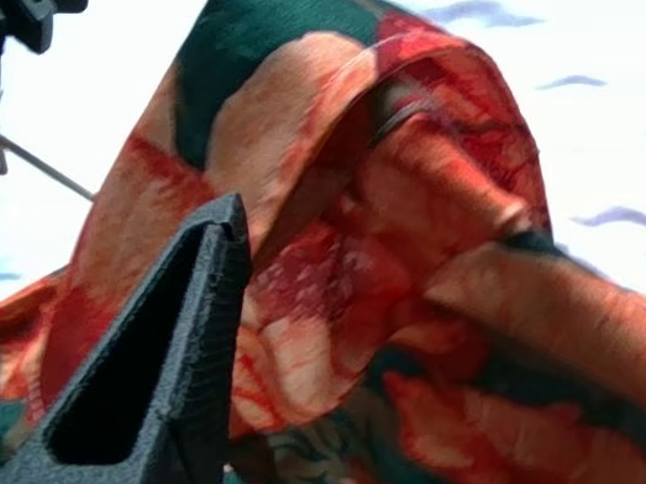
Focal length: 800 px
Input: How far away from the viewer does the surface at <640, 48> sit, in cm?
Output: Looks like 61.6 cm.
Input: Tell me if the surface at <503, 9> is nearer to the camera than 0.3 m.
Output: No.
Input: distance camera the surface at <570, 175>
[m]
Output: It's 0.575 m away.
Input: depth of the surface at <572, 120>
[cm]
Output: 59.7 cm.
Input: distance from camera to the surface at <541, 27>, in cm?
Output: I'd estimate 63.7 cm.
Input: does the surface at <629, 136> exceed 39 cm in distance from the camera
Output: Yes.
